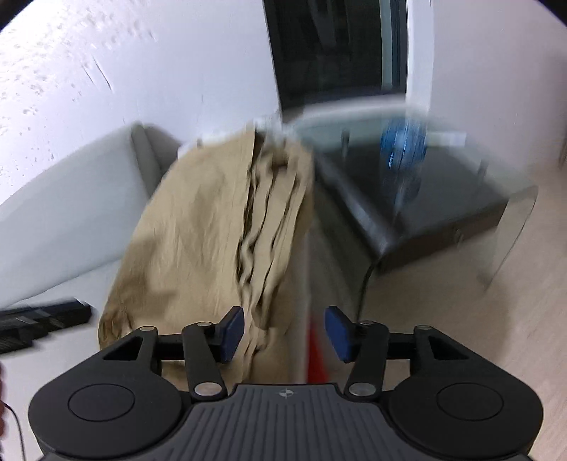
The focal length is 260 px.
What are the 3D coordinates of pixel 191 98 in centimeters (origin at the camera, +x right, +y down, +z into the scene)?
(-23.0, -35.1, 51.5)

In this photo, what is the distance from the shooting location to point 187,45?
1.400 ft

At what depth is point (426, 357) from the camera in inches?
2.55

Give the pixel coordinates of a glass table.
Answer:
(443,184)

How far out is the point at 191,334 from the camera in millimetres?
82

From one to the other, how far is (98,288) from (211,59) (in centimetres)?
55.8

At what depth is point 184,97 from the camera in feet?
1.668

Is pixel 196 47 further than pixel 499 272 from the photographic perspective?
No

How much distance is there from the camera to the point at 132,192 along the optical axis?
18.41 inches

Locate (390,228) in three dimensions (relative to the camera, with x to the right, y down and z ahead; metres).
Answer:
(0.165, -0.029, 0.400)

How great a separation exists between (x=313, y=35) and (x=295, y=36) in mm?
60

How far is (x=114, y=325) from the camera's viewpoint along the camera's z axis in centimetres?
19.1

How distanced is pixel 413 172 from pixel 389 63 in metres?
0.515

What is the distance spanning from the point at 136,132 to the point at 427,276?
878 mm

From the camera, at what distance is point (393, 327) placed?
63.7 cm

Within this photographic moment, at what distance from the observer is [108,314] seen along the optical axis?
0.197m

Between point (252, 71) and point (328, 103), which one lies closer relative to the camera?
point (252, 71)

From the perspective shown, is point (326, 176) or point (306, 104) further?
point (306, 104)
